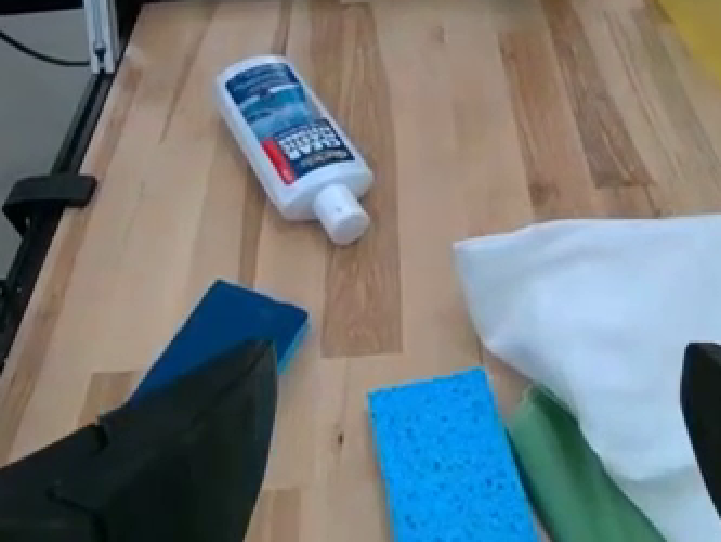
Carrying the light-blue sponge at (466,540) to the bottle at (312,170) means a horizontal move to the left in the frame.
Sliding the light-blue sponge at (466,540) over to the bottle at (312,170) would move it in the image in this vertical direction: up.
